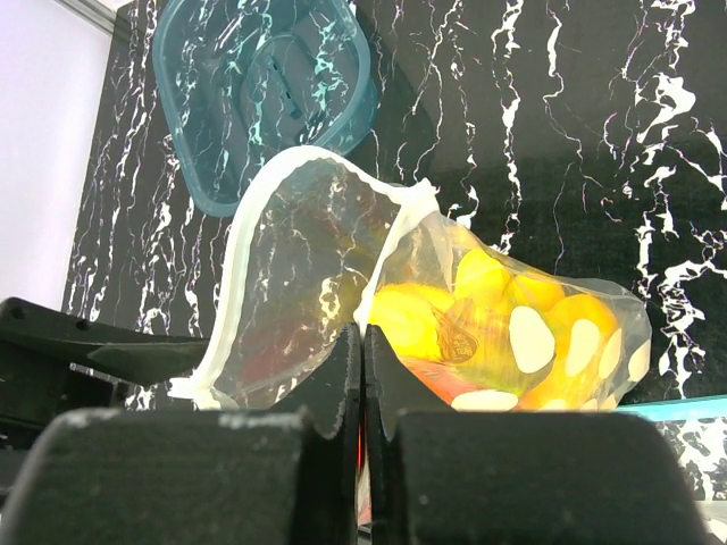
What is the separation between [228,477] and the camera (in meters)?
0.031

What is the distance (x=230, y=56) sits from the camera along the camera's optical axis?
622mm

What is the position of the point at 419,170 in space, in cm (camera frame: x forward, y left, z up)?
(44.3, -5.1, 10.6)

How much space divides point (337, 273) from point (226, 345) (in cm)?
7.2

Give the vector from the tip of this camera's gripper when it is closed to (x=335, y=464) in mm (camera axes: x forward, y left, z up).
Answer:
(-103, 2, 0)

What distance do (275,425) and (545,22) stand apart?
1.563 ft

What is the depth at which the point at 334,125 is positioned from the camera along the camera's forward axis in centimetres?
40.0

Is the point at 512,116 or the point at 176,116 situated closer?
the point at 512,116

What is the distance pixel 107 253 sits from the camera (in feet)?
2.260

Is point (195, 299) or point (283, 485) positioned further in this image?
point (195, 299)

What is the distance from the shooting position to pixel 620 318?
1.055 ft

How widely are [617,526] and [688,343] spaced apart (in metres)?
0.355

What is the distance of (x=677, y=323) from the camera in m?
0.318

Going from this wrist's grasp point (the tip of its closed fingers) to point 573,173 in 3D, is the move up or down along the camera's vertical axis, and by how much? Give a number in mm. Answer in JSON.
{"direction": "up", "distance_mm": 107}

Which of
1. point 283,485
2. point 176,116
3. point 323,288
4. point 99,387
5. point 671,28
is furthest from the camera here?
point 176,116

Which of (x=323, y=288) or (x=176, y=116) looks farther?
(x=176, y=116)

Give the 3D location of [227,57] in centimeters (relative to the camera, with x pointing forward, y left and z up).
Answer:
(62.5, 19.9, 31.2)

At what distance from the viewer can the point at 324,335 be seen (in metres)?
0.250

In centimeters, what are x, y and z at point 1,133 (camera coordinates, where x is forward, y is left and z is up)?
(69.4, 57.7, 22.7)

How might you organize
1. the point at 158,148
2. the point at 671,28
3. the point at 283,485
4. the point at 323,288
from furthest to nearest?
1. the point at 158,148
2. the point at 671,28
3. the point at 323,288
4. the point at 283,485

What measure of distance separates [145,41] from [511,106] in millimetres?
652

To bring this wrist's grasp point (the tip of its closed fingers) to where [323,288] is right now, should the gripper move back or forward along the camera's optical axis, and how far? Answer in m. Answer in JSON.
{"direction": "forward", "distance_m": 0.104}

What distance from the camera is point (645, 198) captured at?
1.119 feet

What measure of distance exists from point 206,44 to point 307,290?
530mm

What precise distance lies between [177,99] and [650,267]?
0.555m

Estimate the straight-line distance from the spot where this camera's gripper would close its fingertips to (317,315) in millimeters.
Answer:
106

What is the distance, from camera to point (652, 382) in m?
0.319
